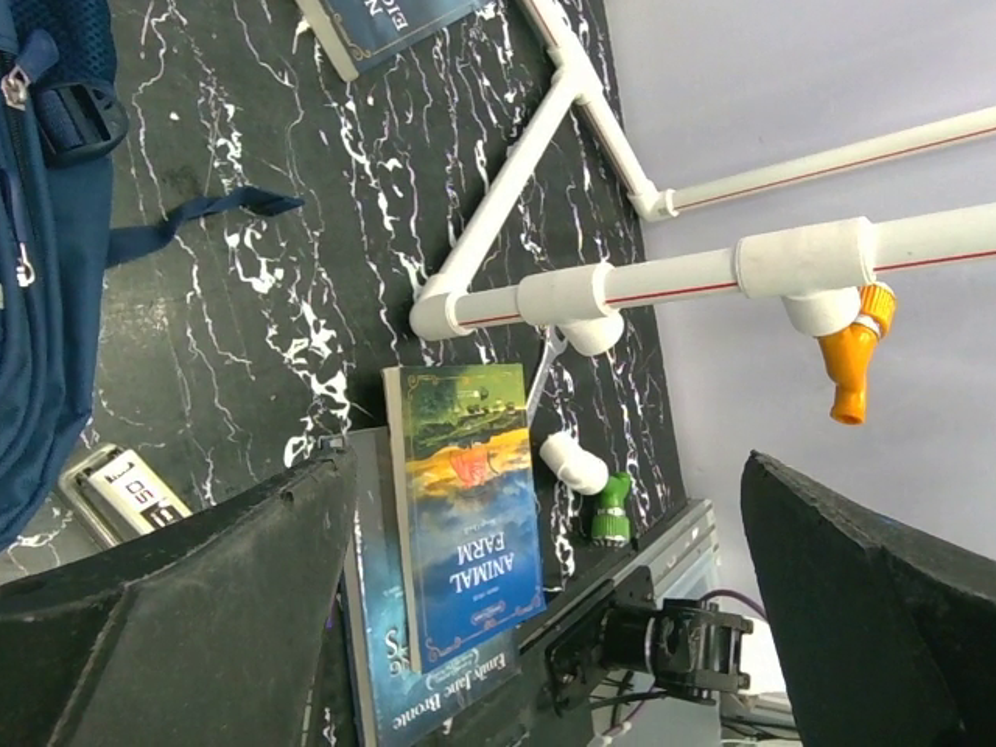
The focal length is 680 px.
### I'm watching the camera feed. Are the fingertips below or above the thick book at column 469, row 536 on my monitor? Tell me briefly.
In the frame, the fingertips are above the thick book at column 469, row 536.

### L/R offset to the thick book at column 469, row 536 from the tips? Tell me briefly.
Around 2.5 inches left.

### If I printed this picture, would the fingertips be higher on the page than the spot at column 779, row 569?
Yes.

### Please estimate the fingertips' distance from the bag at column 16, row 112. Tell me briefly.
Around 11.1 inches, I'd say.

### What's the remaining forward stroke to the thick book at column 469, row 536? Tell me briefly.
The thick book at column 469, row 536: 5.9 inches.

